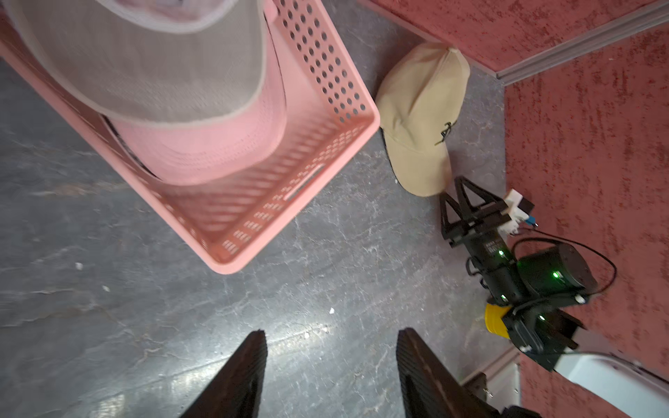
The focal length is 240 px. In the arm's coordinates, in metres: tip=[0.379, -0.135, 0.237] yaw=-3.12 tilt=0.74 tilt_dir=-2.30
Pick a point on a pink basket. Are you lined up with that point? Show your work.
Pink basket: at (325, 162)
Going straight down, the gripper lands at: (233, 260)
Gap right in the image ≈ 0.092 m
Gap up in the image ≈ 0.110 m
Image right, in the arm's axes = (cos(yaw), sin(yaw)) = (cos(-3.12), sin(-3.12)) = (-1.000, -0.022)
Image up, in the arm's axes = (-sin(yaw), cos(yaw)) = (0.022, -1.000)
Move = gap right × image right + gap up × image up = 0.092 × (-1.000, -0.022) + 0.110 × (0.022, -1.000) = (-0.090, -0.112) m
New position = tip + move = (0.379, -0.135) + (-0.090, -0.112) = (0.289, -0.247) m
Length of the move = √((-0.090)² + (-0.112)²) = 0.144 m
Lined up (within 0.02 m)? 0.144 ≥ 0.02, so no
